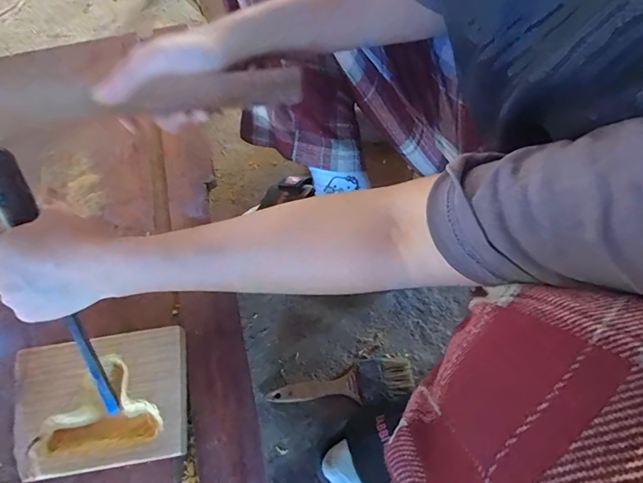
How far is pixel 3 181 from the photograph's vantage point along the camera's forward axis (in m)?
0.325

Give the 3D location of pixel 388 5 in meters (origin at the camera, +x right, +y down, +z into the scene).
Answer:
(0.058, -0.203, 0.351)

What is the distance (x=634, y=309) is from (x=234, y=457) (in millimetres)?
314

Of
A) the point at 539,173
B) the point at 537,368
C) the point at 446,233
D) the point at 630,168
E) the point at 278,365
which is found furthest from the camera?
the point at 278,365

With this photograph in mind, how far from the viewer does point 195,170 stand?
47.4cm

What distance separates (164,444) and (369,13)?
1.314 ft

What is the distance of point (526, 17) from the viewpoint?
234mm

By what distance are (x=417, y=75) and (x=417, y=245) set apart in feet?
0.786

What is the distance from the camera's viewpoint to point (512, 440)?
0.114 m

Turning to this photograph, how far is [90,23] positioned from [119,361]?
84.6 centimetres

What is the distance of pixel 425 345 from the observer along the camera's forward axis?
1.887 feet

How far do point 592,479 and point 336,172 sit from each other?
43.1cm

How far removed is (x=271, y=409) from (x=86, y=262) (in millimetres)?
315

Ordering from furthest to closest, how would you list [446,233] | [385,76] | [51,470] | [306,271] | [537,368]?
1. [385,76]
2. [51,470]
3. [306,271]
4. [446,233]
5. [537,368]

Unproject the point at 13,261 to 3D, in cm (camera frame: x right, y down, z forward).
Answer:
(-23.6, 1.6, 30.7)

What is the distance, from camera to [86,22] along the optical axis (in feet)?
2.874

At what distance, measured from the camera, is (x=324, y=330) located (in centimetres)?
58.3

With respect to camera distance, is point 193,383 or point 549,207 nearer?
point 549,207

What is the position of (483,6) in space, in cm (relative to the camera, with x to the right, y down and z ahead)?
(10.0, -14.5, 25.5)

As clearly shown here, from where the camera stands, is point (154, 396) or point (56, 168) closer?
point (154, 396)

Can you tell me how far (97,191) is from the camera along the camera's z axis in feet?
1.510

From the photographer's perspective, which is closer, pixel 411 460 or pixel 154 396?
pixel 411 460

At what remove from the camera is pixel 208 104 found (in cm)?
34.9
